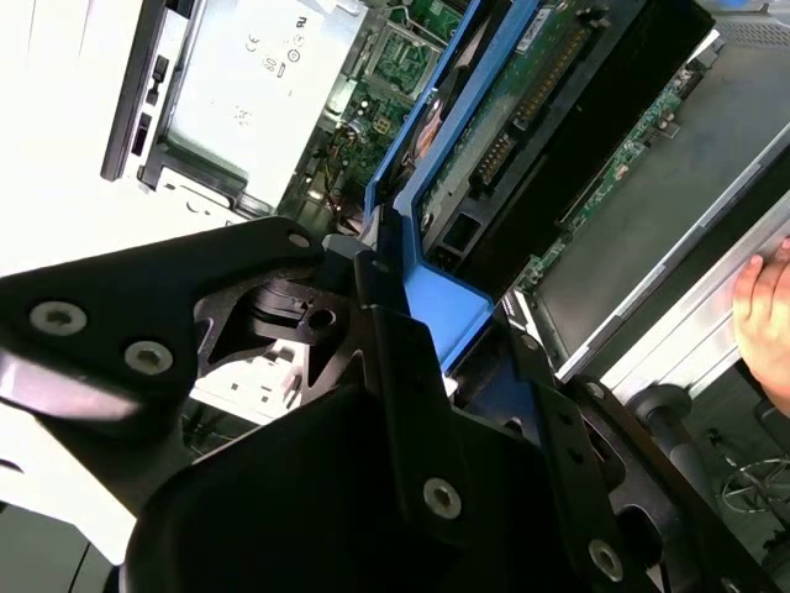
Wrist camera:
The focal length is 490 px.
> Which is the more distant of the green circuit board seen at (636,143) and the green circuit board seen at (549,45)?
the green circuit board seen at (636,143)
